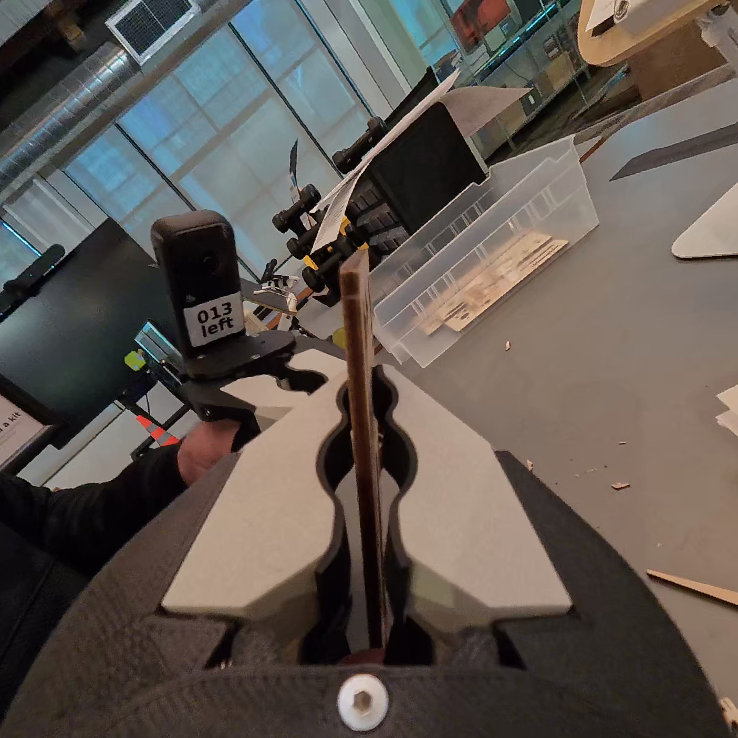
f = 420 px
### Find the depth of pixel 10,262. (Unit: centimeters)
The camera is 419.8 cm from pixel 10,262.

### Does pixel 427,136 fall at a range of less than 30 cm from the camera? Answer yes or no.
no

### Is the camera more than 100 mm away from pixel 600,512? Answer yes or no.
yes

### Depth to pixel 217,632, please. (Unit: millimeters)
Approximately 57 mm.

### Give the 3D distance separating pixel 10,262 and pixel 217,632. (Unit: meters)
Somewhere around 5.483 m.

